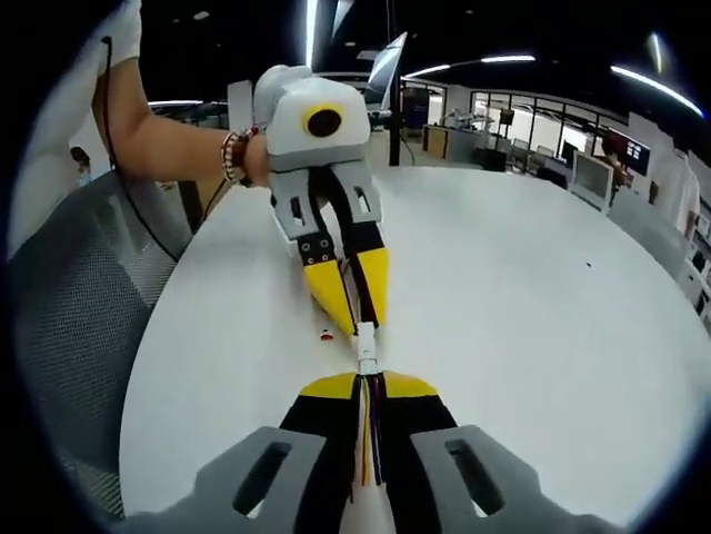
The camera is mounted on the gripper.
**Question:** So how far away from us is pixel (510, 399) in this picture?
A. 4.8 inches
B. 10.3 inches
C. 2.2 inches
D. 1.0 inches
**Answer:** A

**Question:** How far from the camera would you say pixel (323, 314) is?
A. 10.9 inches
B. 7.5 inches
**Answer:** B

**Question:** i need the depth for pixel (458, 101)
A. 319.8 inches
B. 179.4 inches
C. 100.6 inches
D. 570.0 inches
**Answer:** B

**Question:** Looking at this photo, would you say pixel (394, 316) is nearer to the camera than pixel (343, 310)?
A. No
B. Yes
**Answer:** A

